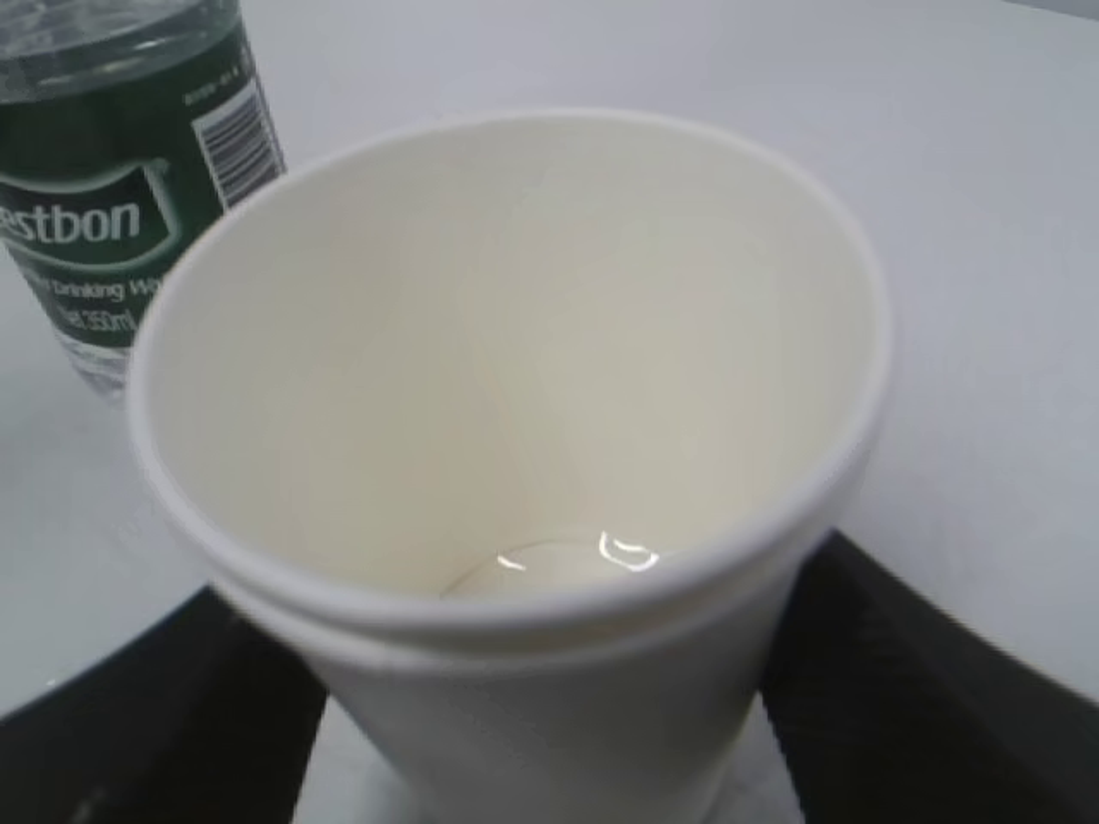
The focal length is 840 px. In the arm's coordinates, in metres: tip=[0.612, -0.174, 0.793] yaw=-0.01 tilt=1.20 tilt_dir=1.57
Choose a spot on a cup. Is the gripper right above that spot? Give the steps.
Cup: at (517, 344)
Going straight down, the gripper lands at: (547, 666)
Error right in the image ≈ -0.003 m
Error up in the image ≈ 0.022 m
Image right, in the arm's axes = (cos(yaw), sin(yaw)) = (cos(-0.01), sin(-0.01)) = (1.000, -0.010)
Image up, in the arm's axes = (-sin(yaw), cos(yaw)) = (0.010, 1.000)
Move = error right · image right + error up · image up = -0.003 · (1.000, -0.010) + 0.022 · (0.010, 1.000) = (-0.003, 0.022) m
Target = tip + move = (0.612, -0.174) + (-0.003, 0.022) = (0.609, -0.152) m
Length of the move = √((-0.003)² + 0.022²) = 0.022 m
Lined up (within 0.02 m)? 0.022 ≥ 0.02, so no
